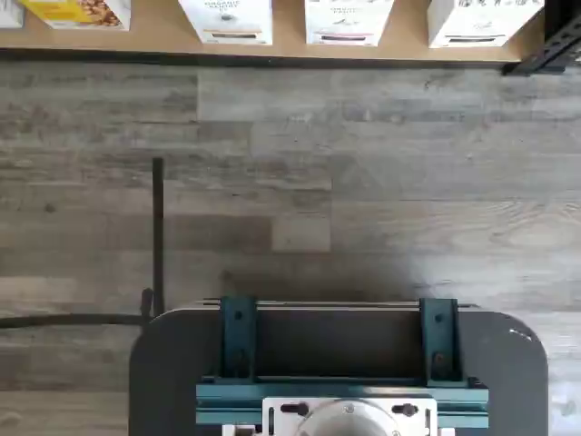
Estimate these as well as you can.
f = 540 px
which farther the tan board at (162,35) vs point (527,415): the tan board at (162,35)
point (472,364) range from camera: 26.1 in
